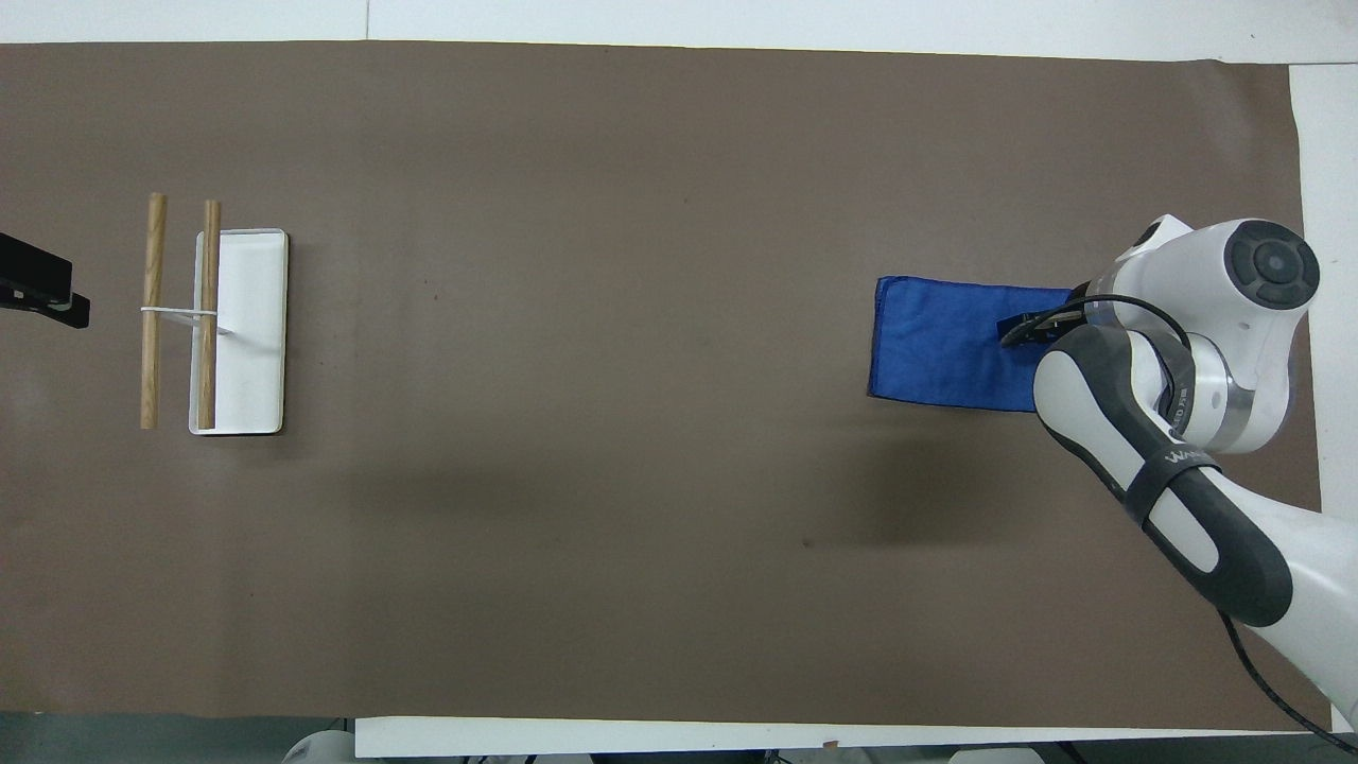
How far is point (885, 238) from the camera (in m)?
0.871
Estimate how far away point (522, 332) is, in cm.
85.4
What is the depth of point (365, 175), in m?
0.874
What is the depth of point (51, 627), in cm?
81.8
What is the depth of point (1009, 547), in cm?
83.9
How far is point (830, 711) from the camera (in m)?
0.819
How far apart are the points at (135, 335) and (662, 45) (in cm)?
71.1
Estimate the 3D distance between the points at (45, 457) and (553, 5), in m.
0.804
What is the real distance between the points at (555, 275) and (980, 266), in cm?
51.0
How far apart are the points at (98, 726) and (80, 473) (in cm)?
112.0
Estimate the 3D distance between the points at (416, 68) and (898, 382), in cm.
69.2
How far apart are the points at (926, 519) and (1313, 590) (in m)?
0.444
